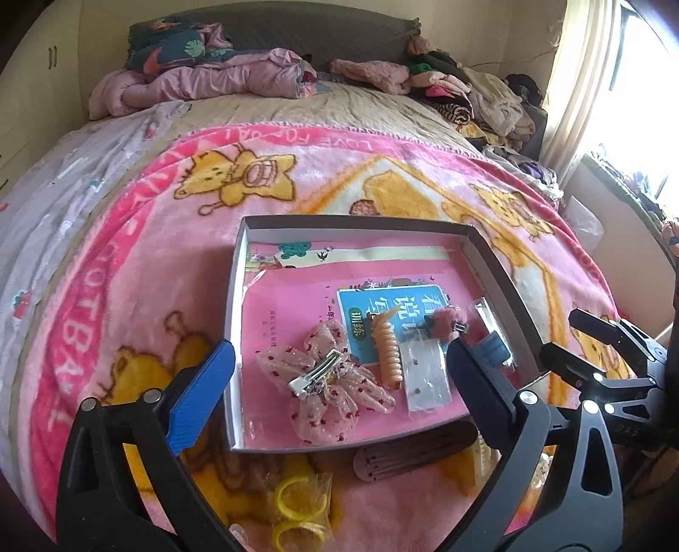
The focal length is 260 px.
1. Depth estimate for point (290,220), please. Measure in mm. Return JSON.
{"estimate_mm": 283}
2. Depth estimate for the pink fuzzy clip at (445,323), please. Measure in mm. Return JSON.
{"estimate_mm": 225}
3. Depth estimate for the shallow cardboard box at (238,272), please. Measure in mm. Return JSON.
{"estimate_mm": 234}
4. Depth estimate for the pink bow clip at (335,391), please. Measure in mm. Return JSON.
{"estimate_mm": 172}
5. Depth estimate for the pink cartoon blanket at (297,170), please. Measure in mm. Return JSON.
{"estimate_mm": 427}
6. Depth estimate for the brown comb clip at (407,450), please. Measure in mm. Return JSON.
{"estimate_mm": 166}
